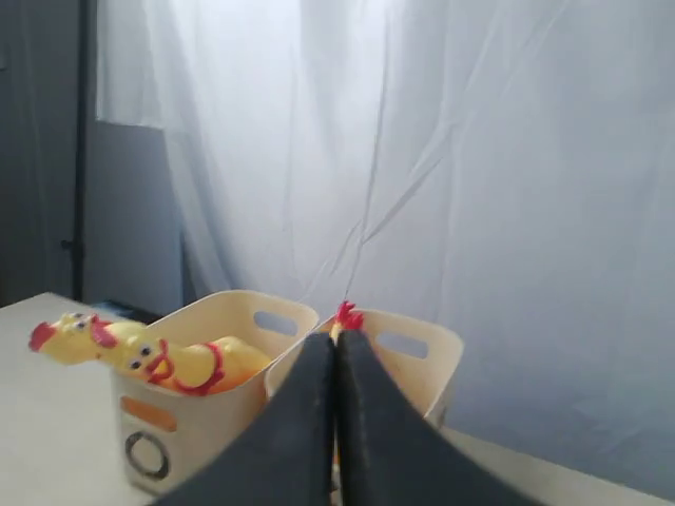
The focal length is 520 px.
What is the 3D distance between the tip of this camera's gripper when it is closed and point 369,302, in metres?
0.782

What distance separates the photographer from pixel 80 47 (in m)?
1.061

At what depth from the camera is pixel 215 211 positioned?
3.486 feet

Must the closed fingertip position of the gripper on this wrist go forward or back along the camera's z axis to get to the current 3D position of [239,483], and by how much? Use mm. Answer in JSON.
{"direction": "back", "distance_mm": 57}

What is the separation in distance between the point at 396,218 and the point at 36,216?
129.9 cm

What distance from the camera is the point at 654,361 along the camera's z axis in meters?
0.692

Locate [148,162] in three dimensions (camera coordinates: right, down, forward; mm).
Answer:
(-453, -167, 1263)

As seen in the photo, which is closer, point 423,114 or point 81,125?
point 423,114

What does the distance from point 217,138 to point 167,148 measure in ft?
0.631

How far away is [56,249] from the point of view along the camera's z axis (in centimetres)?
162.0

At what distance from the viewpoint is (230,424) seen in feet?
1.804

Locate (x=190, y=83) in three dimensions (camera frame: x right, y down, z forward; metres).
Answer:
(-0.274, -0.280, 0.987)

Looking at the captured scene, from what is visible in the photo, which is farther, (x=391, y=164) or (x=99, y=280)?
(x=99, y=280)

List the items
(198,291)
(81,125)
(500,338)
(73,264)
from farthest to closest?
(198,291)
(73,264)
(81,125)
(500,338)

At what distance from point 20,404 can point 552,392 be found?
2.503 feet

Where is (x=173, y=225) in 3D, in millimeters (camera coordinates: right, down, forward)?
(-401, -17, 1288)

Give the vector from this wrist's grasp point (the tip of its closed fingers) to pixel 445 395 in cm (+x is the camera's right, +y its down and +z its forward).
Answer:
(12.3, 15.0, 46.0)

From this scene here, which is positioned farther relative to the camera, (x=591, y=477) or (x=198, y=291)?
(x=198, y=291)

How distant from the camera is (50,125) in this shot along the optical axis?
1.485m

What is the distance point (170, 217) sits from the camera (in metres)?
1.284

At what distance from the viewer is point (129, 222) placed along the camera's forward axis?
137.9 centimetres

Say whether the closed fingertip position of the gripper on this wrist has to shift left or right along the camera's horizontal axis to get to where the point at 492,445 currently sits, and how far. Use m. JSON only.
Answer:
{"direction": "right", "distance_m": 0.206}

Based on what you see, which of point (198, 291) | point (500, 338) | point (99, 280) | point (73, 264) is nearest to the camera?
point (500, 338)

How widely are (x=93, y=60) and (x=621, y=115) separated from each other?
98.2cm

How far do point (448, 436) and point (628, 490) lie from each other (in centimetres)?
21.4

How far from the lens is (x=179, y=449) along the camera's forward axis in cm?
54.5

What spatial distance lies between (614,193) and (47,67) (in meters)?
1.418
